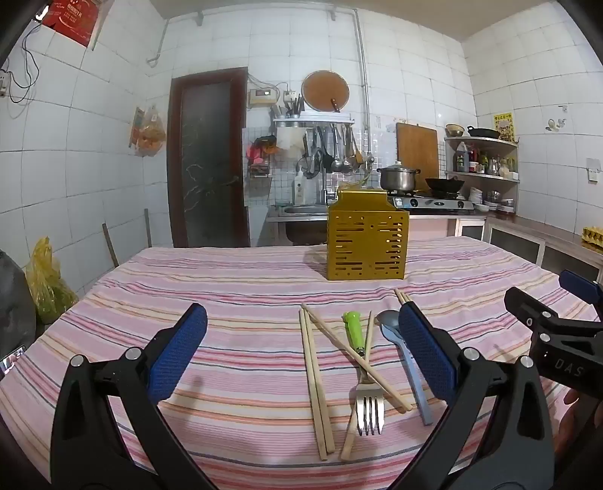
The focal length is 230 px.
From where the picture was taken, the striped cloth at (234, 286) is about 15.3 inches away.
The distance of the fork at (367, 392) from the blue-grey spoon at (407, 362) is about 2.5 inches.
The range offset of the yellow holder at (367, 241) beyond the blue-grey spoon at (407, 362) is 8.1 inches.
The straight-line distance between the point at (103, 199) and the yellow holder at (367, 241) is 60.1 inches.
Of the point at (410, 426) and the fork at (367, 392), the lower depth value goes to the point at (410, 426).
